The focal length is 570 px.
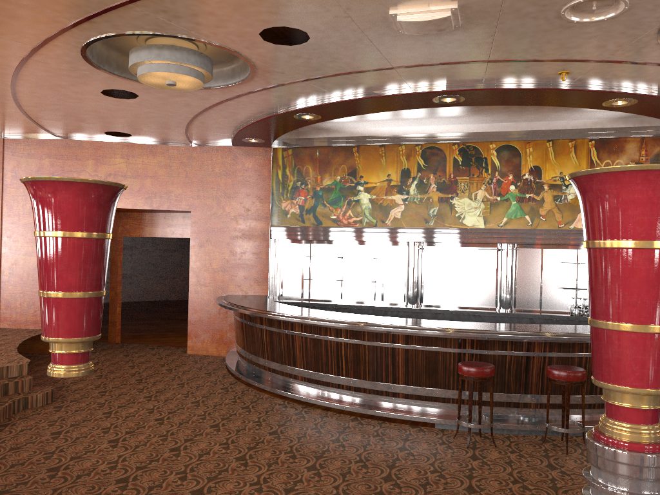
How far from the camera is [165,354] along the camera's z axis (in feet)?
31.9

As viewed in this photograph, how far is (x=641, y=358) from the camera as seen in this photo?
1554 mm

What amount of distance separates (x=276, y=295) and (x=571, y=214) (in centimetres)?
488

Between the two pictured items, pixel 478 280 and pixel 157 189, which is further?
pixel 157 189

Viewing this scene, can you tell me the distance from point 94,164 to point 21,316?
2.79m

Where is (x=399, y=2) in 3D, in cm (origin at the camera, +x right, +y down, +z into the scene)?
(50, -183, 415)

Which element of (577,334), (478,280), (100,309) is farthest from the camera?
(478,280)

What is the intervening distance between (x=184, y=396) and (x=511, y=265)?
5.07 metres

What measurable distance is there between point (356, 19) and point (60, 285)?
327 centimetres

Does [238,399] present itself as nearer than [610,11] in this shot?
No

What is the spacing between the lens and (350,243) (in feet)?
31.2

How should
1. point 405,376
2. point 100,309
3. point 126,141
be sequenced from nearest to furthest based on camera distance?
1. point 100,309
2. point 405,376
3. point 126,141

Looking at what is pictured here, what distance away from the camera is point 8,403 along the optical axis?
5.94 m

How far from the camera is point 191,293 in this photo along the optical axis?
9.80 meters

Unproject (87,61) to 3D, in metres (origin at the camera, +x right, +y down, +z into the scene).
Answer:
(-2.37, -1.90, 5.61)

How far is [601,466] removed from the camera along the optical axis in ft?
5.29

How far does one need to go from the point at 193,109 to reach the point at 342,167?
281cm

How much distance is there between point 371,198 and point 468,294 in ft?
7.13

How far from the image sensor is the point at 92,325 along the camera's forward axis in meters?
2.22

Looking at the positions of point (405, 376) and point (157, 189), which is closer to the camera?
point (405, 376)

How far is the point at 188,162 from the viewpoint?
9805mm

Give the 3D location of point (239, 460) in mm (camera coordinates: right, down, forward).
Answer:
(-768, 1739, 4847)

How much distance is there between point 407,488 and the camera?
436 cm
